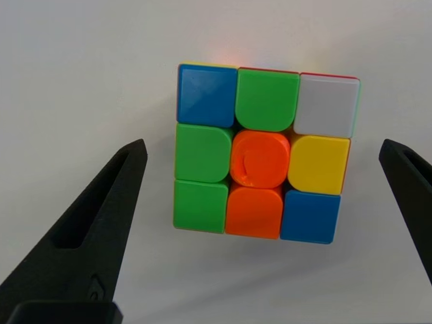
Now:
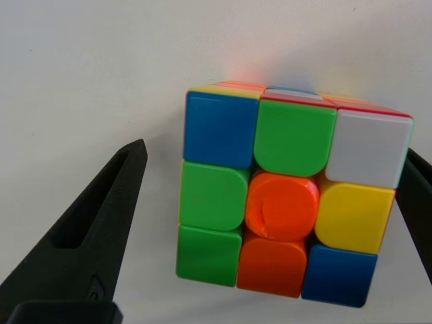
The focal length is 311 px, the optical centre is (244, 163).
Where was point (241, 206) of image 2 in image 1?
[226, 160]
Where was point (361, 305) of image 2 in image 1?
[329, 241]
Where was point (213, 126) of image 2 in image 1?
[201, 92]
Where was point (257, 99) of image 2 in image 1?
[237, 68]
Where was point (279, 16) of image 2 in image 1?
[254, 11]
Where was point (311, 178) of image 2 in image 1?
[282, 132]
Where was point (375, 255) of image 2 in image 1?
[338, 196]
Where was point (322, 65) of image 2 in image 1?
[293, 52]
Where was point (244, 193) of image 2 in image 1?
[228, 149]
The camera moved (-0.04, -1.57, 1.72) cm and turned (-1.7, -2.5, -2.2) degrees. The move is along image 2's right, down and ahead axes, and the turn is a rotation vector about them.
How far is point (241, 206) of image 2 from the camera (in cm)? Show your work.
Match in image 1: (226, 160)
Lens distortion: small
With the camera's turn undone = (226, 160) rotated by (1.7, 2.5, 2.2) degrees = (240, 150)
Parallax in y = 150 − 206 = -56 px
Pixels from centre = 150 − 163 = -13 px
Depth = (focal length × move down − pixels from centre × move ahead) ÷ parallax = (311 × (-1.57) − (-13) × 1.72) ÷ (-56) = (-488.27 − (-22.36)) ÷ (-56) = -465.91 ÷ (-56) = 8.3 cm
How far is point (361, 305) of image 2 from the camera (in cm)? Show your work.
Match in image 1: (329, 241)
Lens distortion: small
With the camera's turn undone = (329, 241) rotated by (1.7, 2.5, 2.2) degrees = (340, 236)
Parallax in y = 236 − 305 = -69 px
Pixels from centre = 236 − 163 = 73 px
Depth = (focal length × move down − pixels from centre × move ahead) ÷ parallax = (311 × (-1.57) − 73 × 1.72) ÷ (-69) = (-488.27 − 125.56) ÷ (-69) = -613.83 ÷ (-69) = 8.9 cm
